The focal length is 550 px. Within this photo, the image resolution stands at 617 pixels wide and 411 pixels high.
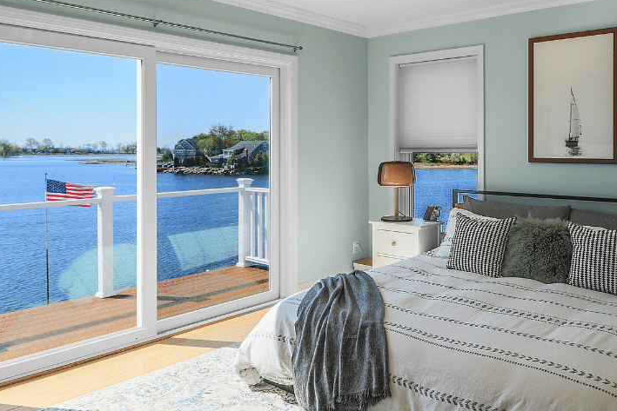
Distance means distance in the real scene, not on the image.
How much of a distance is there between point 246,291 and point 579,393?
3216 mm

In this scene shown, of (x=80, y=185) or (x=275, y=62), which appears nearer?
(x=80, y=185)

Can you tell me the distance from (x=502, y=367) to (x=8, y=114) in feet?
10.1

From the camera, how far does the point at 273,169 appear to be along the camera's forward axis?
483 centimetres

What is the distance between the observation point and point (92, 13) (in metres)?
3.61

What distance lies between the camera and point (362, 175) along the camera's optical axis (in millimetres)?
5434

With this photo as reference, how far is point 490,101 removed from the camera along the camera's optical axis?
446 centimetres

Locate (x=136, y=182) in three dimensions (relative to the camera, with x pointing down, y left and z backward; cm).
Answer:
(-17, 118, -401)

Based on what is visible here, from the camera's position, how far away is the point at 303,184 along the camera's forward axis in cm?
492

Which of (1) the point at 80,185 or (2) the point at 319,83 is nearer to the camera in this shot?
(1) the point at 80,185

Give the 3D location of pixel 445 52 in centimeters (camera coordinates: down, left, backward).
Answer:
(-138, -123, -470)

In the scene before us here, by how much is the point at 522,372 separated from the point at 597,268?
1243 mm

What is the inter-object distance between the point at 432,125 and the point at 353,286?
2.37 meters

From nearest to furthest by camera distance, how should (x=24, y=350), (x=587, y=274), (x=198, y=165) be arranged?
(x=587, y=274) → (x=24, y=350) → (x=198, y=165)

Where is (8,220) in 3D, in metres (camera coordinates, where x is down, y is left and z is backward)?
(0.07, 1.75, -3.51)

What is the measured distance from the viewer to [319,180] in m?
5.05

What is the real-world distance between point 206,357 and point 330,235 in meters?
1.81

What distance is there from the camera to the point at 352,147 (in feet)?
17.4

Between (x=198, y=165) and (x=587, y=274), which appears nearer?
(x=587, y=274)

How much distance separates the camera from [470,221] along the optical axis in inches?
147

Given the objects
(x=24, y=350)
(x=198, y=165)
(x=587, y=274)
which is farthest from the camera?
(x=198, y=165)

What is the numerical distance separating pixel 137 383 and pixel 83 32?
218 cm

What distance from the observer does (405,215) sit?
509 cm
